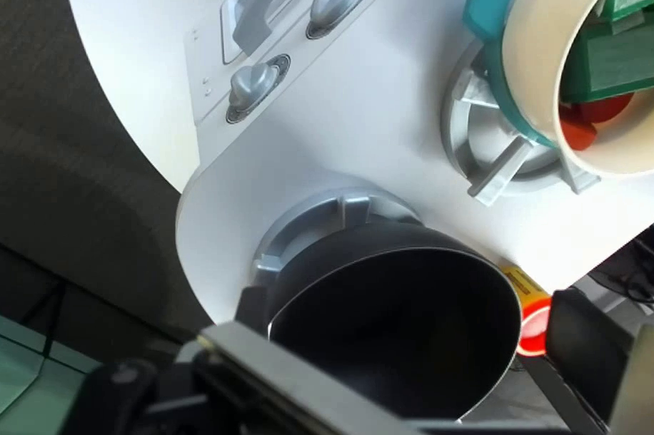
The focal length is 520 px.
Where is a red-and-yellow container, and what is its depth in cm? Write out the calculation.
Pixel: (533, 305)
Edge pixels: (523, 271), (540, 356)
Span in the image = √((540 - 523)² + (356 - 271)²) = 87 px
Real span ≈ 6.5 cm
Distance = focal length × real span / span in the image = 520 × 6.5 / 87 = 38.9 cm
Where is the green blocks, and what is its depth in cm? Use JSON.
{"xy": [619, 52], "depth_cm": 26.6}
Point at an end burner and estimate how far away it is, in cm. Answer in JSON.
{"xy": [354, 211], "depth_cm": 32.3}
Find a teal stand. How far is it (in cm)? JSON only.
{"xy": [487, 10], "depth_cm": 27.2}
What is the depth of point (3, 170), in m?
1.480
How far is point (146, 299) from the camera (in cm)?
183.0
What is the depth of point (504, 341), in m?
0.342
